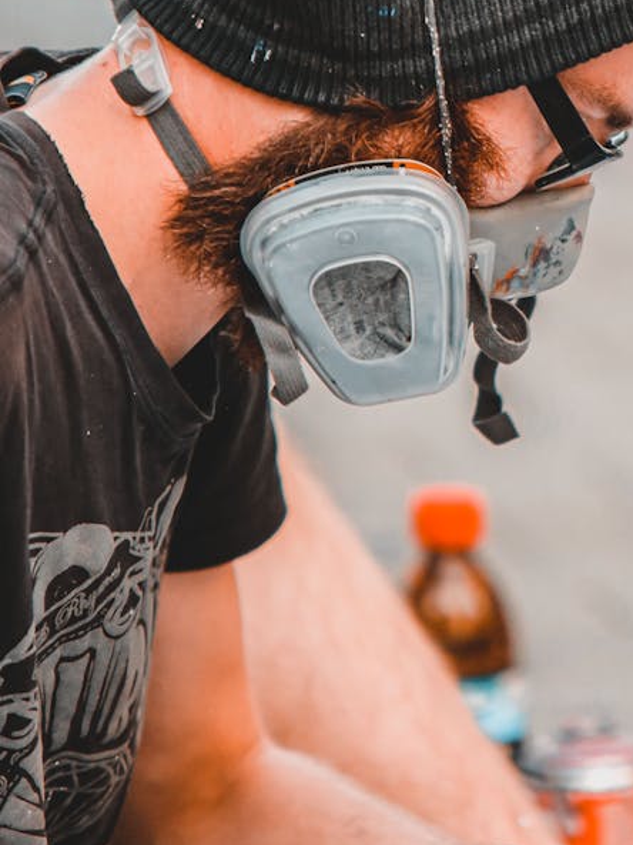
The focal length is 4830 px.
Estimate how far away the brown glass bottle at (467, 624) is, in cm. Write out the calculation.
Edge pixels: (453, 485), (515, 762)
Actual size ≈ 36.9 cm
Size in pixels = √((515 − 453)² + (762 − 485)²) = 284 px
Distance from the camera = focal length × actual size ÷ size in pixels = 4830 × 36.9 ÷ 284 = 627.6 cm
